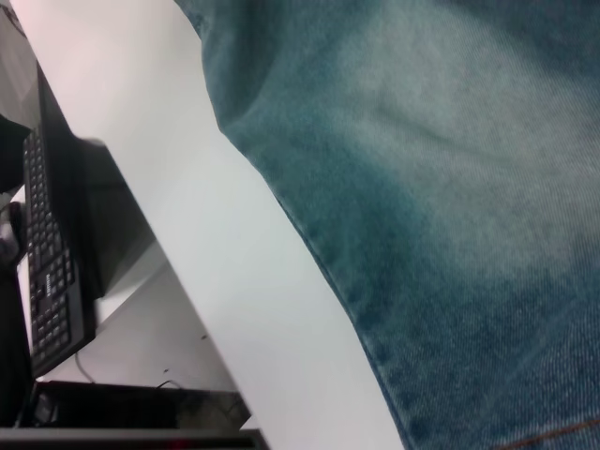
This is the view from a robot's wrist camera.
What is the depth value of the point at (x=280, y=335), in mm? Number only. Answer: 302
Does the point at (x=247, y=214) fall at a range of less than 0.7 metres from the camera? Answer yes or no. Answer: yes
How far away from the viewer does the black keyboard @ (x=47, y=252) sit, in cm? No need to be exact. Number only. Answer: 87
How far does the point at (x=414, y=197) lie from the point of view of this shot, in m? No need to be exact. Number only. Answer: 0.27
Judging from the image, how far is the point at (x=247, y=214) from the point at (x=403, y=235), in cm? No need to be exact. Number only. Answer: 11
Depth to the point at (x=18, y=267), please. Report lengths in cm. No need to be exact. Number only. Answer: 100
